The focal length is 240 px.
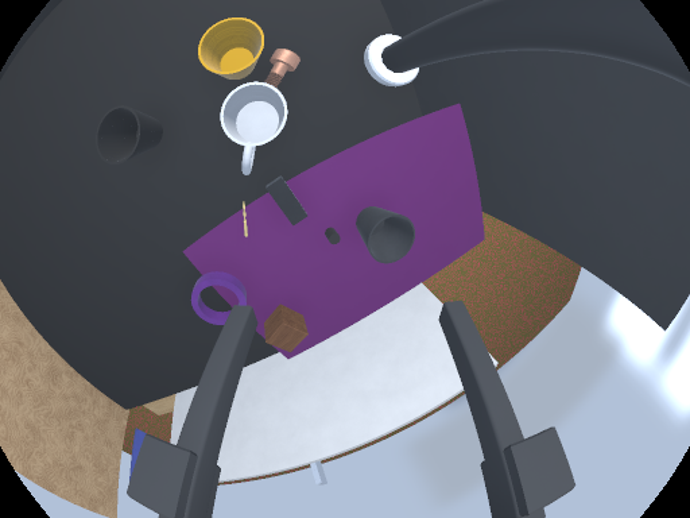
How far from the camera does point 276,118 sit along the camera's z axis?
0.293 metres

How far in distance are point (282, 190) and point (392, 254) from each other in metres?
0.195

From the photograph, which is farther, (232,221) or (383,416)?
(383,416)

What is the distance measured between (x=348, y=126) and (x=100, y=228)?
450mm

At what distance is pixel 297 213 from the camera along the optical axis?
0.354 m

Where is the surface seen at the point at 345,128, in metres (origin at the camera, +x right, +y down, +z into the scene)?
(0.001, -0.197, 0.333)

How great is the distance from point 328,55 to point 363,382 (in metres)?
0.720

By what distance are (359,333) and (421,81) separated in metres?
0.821

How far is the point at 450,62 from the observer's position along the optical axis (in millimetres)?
440

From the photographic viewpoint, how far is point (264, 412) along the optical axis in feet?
2.000

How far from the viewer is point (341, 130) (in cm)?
33.3

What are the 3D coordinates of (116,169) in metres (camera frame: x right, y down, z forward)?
(-0.350, -0.137, 0.238)

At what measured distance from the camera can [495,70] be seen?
13.59 inches

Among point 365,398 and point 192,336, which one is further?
point 365,398

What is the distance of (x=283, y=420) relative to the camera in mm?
574

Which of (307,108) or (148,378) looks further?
(148,378)

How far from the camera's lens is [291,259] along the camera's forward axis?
0.408 m
